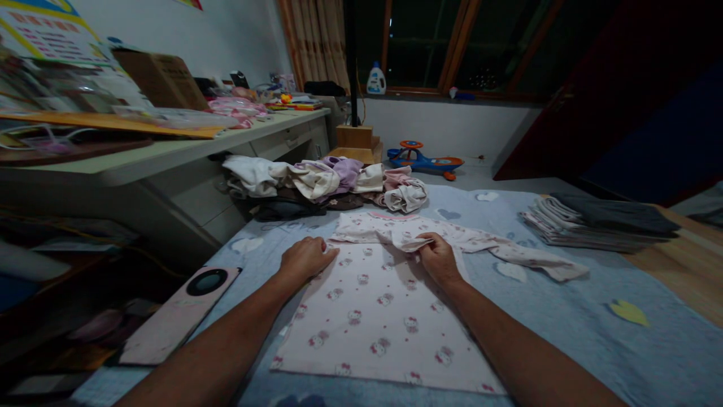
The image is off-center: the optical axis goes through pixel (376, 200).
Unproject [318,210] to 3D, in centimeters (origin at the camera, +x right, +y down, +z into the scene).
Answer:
(-17.0, 4.0, 51.8)

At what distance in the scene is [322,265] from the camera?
34.8 cm

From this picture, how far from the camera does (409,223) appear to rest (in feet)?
1.667

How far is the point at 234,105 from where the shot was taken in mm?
632

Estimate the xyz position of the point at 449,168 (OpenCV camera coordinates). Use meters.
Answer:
(0.779, -0.453, 1.864)

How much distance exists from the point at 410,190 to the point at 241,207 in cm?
50.9

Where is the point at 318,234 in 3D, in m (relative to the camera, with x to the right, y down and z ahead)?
(-0.153, 0.117, 0.460)

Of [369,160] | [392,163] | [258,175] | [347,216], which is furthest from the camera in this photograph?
[392,163]

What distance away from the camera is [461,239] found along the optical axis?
0.461 metres

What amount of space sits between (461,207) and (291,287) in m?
0.553

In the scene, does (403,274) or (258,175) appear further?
(258,175)

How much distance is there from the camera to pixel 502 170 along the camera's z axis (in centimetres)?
191.0

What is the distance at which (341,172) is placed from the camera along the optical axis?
501 millimetres

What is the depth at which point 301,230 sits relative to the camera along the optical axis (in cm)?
46.7

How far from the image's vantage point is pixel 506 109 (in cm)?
171.6

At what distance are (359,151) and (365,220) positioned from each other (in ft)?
1.917

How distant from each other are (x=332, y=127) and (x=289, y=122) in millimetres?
604

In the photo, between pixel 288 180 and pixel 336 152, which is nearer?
pixel 288 180

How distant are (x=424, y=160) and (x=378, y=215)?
5.277 feet

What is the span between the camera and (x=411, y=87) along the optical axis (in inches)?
69.28

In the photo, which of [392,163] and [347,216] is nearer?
[347,216]

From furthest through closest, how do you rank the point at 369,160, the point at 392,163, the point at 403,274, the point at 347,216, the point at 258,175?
the point at 392,163 > the point at 369,160 > the point at 347,216 > the point at 258,175 > the point at 403,274

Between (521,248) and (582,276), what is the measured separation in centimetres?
11.3
